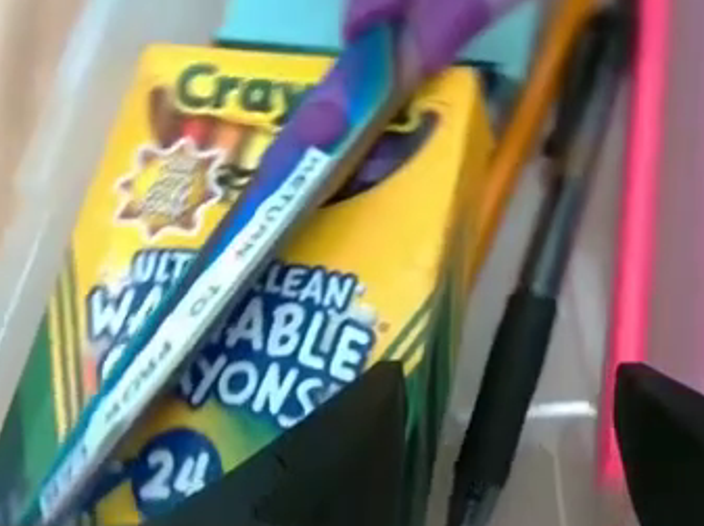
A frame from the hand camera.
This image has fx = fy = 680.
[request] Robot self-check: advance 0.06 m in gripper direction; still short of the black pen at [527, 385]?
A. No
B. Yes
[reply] A
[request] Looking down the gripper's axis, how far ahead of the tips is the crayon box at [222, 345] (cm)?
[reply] 0.7 cm
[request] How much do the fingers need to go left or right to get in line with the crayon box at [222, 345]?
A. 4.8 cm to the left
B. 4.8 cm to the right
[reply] A
